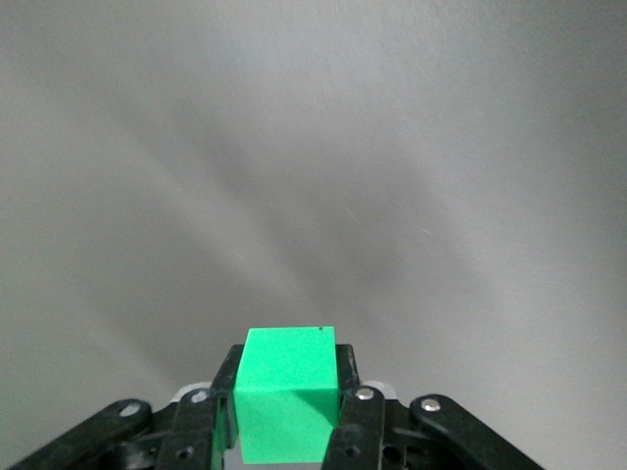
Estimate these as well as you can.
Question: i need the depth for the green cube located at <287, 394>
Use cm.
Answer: 11.8 centimeters.

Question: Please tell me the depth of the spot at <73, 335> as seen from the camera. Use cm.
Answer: 32.3 centimeters.

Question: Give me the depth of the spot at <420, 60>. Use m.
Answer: 0.216 meters.

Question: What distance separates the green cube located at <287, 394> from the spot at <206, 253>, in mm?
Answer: 181 millimeters.

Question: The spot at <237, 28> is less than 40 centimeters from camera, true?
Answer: Yes.

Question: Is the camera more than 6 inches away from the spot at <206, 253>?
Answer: Yes.

